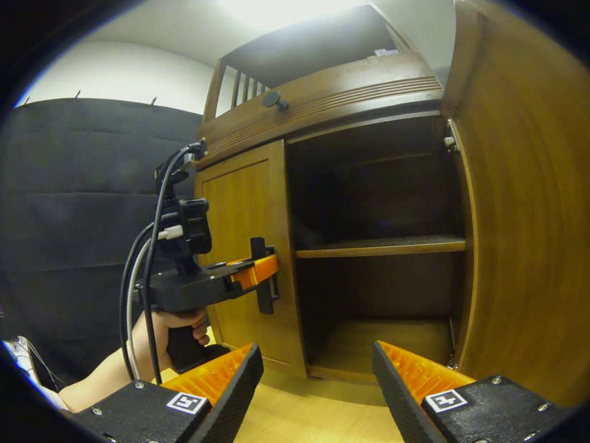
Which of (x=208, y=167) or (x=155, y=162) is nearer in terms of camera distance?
(x=208, y=167)

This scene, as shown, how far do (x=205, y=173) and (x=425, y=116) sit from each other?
49.0 cm

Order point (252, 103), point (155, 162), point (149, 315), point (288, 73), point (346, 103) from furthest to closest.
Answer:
1. point (155, 162)
2. point (288, 73)
3. point (252, 103)
4. point (346, 103)
5. point (149, 315)

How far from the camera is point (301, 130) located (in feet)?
1.276

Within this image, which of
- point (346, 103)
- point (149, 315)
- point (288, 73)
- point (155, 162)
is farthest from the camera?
point (155, 162)

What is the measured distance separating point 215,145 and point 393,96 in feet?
1.355

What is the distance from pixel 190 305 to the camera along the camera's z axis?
0.621 ft

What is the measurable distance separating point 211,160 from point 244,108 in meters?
0.164

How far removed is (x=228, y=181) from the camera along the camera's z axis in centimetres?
48.5

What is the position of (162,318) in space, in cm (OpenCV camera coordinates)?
(-14.6, 11.3, 19.8)

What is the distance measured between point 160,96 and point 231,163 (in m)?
1.486

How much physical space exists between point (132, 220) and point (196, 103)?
113.1cm

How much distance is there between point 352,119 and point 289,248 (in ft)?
0.871

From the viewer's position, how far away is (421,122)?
29.2 cm

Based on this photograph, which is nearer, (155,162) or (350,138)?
(350,138)

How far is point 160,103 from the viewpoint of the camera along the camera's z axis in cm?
124.5

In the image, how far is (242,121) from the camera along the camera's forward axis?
473 mm

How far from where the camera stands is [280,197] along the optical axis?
40.2 centimetres

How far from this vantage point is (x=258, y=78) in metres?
0.805

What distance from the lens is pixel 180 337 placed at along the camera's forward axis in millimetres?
207

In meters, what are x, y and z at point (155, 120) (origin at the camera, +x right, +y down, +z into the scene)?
(-0.949, -0.784, 1.197)

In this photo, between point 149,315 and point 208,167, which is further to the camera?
point 208,167

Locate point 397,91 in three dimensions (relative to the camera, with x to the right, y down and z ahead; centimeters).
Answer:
(15.4, -24.1, 28.7)
